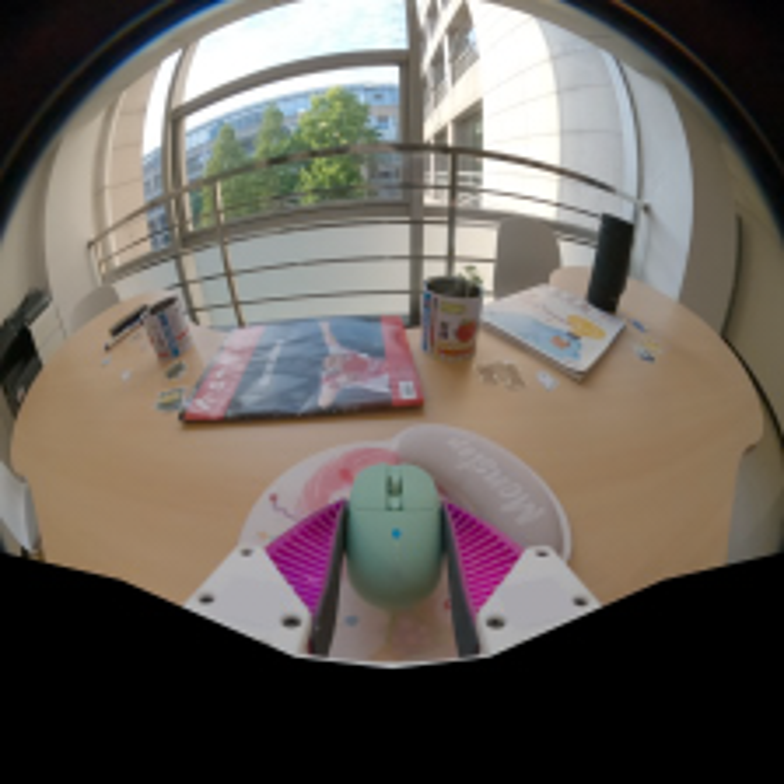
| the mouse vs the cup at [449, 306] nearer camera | The mouse |
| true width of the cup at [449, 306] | 61 mm |
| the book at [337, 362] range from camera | 366 mm |
